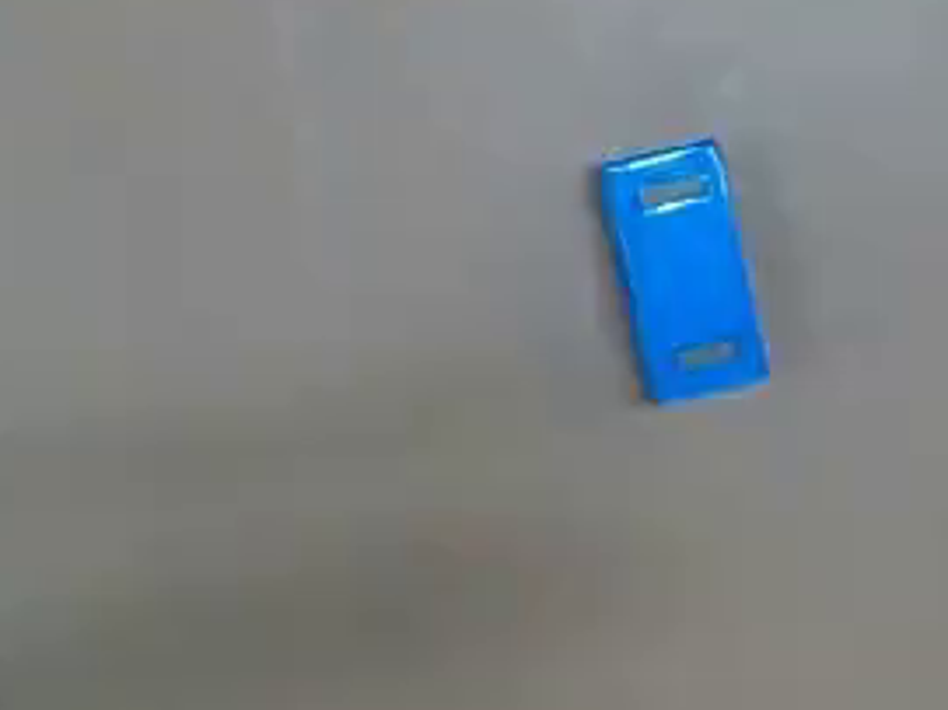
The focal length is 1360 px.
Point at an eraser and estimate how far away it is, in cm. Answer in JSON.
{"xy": [687, 271], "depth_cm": 58.7}
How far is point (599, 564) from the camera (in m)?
0.627
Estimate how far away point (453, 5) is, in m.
0.601
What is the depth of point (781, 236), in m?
0.619
